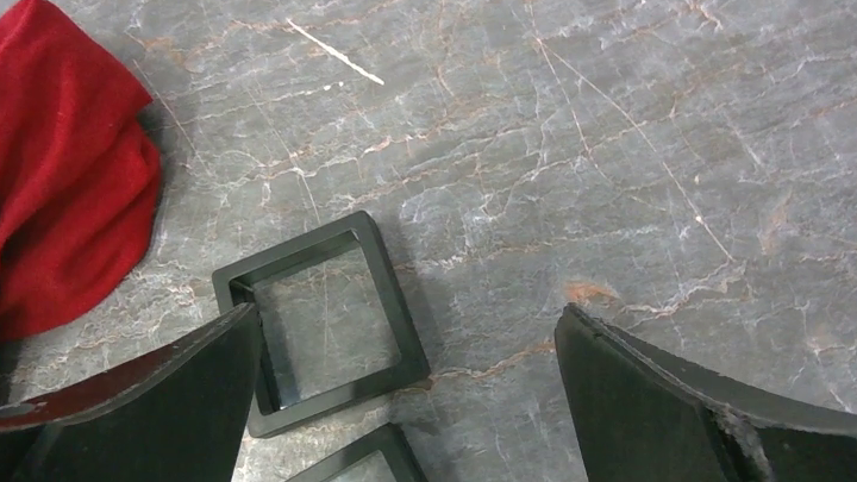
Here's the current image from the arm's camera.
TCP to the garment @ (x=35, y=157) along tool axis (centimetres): 7.4
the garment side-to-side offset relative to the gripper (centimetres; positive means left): 14.6
